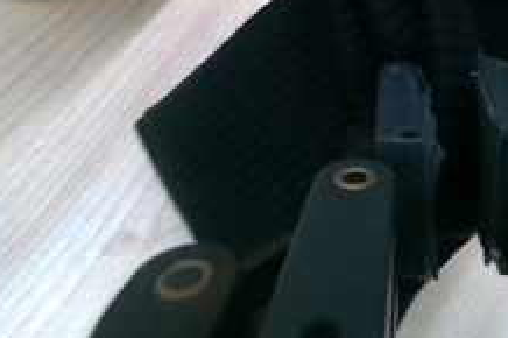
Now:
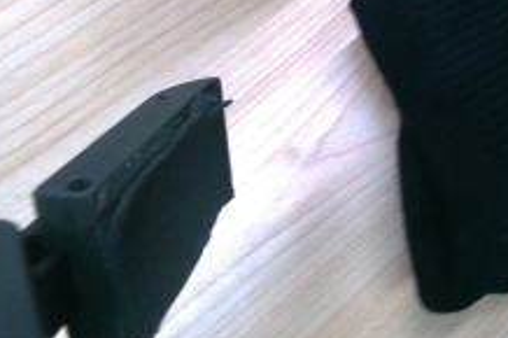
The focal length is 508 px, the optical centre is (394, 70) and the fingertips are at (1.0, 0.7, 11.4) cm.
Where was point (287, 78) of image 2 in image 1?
[109, 158]
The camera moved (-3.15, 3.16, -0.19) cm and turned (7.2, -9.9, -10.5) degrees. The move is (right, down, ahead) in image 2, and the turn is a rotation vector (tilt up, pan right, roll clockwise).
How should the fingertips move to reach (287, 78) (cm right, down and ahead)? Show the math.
In image 1: (109, 158)
Lens distortion: small
Without the rotation = (109, 158) rotated by (-7.2, 9.9, 10.5) degrees = (194, 172)
Parallax in y = 172 - 78 = 94 px
Pixels from centre = 172 - 70 = 102 px
Depth = (focal length · move down - pixels from centre · move ahead) / parallax = (508 · 3.16 - 102 · (-0.19)) / 94 = (1605.28 - (-19.38)) / 94 = 1624.66 / 94 = 17.3 cm
Right of the camera = (x - centre x) · depth / focal length = (287 - 394) · 17.3 / 508 = -3.6 cm
Down from the camera = (y - centre y) · depth / focal length = (78 - 70) · 17.3 / 508 = 0.3 cm
From the fingertips = (right, down, depth) - fingertips = (-3.6, 0.3, 17.3) - (1.0, 0.7, 11.4) = (-4.6, -0.4, 5.9) cm
Between the fingers? no
